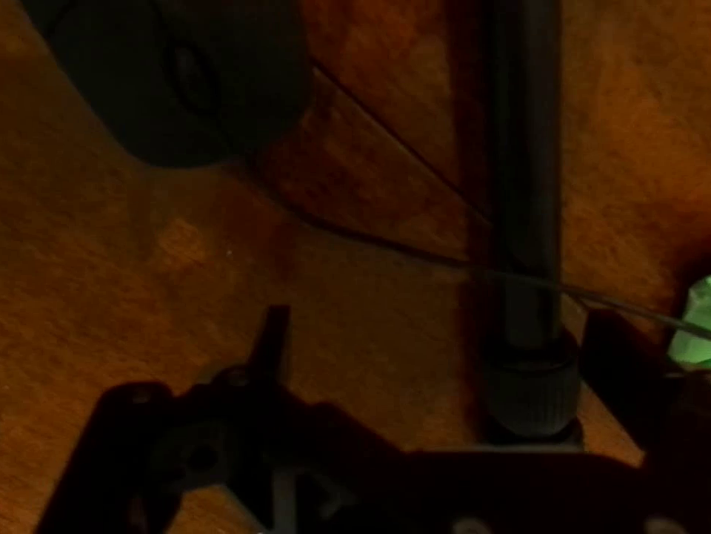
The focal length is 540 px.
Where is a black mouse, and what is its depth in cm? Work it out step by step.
Pixel: (188, 69)
Edges: (72, 83), (309, 83)
Size in the image = 309 - 72 = 237 px
Real size ≈ 5.8 cm
Depth = focal length * real size / size in the image = 540 * 5.8 / 237 = 13.2 cm
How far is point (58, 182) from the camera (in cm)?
16.4
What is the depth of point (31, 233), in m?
0.17
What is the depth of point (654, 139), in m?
0.17
